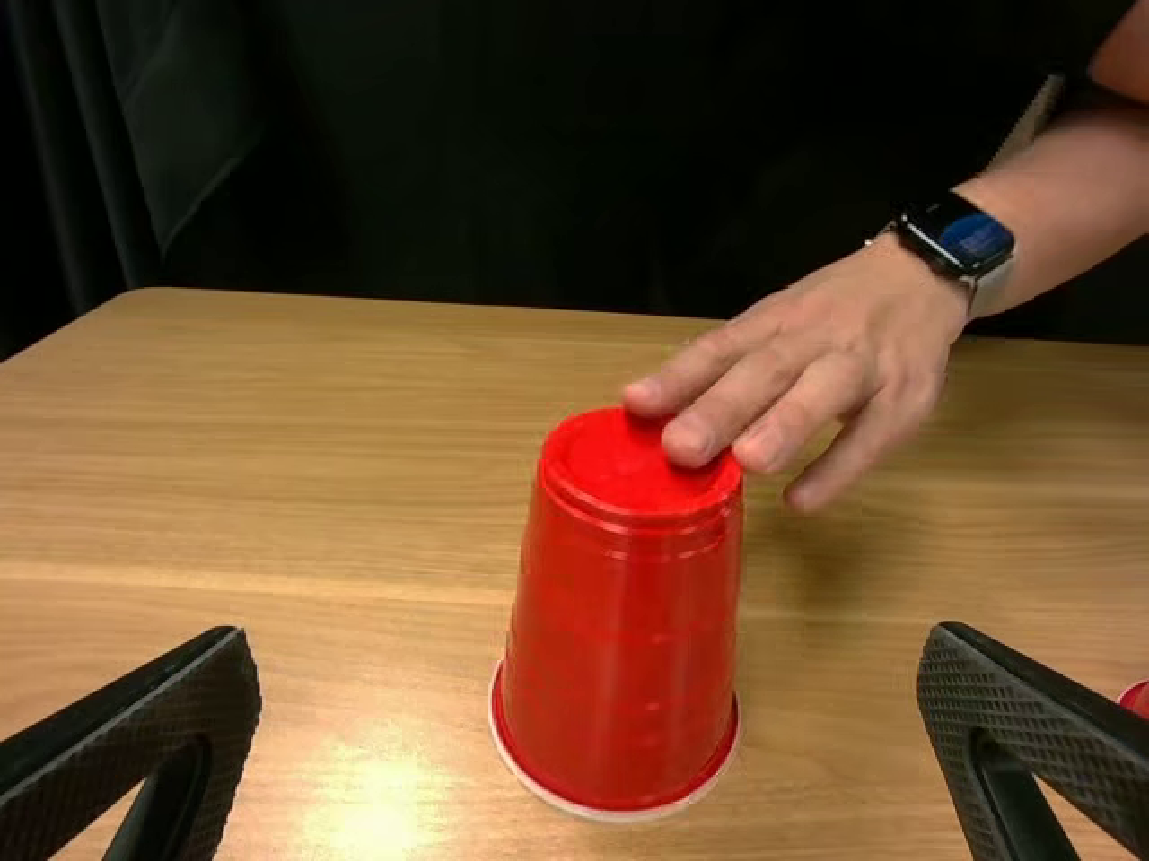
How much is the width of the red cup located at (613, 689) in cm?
6.9

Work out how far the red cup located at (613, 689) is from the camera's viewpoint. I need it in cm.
20.8

